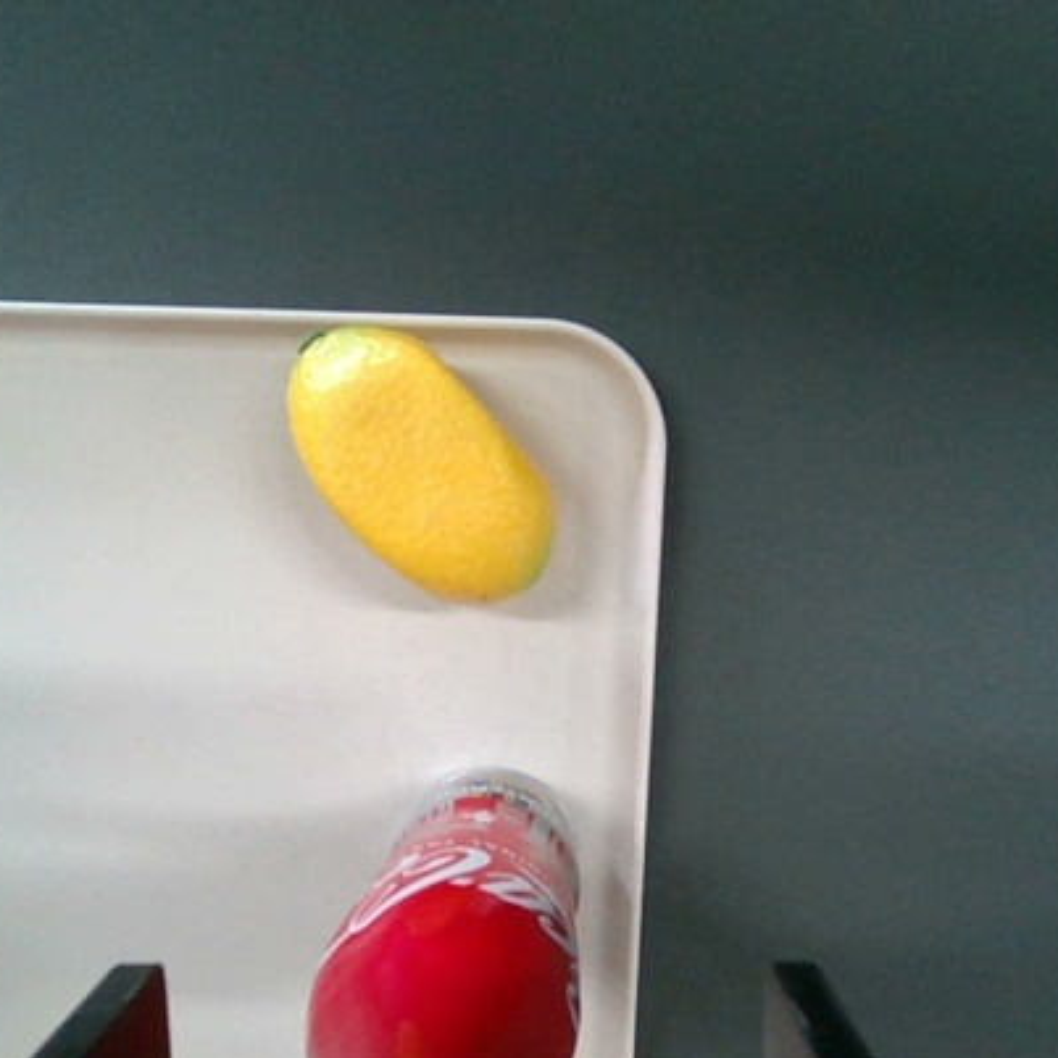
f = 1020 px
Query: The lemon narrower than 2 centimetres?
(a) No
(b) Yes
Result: a
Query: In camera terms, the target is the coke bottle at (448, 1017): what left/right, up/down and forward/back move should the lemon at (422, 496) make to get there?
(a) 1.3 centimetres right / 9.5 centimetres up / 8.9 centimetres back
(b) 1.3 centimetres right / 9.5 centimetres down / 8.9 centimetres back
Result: b
